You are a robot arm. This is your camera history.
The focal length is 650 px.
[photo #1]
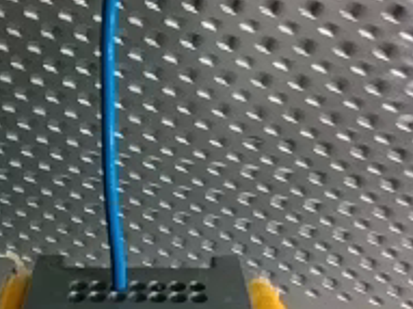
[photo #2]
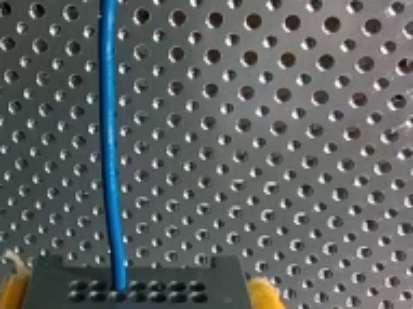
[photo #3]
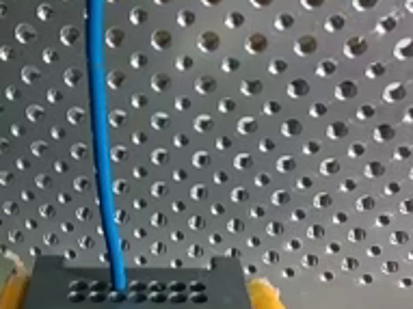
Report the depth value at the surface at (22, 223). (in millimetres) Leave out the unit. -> 346
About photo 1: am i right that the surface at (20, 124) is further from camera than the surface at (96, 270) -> Yep.
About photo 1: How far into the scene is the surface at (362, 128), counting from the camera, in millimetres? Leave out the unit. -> 379
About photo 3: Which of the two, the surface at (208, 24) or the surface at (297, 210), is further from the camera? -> surface at (297, 210)
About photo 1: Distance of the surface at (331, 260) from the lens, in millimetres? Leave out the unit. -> 430
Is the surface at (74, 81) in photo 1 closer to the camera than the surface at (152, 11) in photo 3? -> Nope.
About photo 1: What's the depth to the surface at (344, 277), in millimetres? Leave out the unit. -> 433
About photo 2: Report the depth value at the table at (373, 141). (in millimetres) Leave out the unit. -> 383
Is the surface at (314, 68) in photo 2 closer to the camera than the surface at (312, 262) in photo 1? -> Yep.
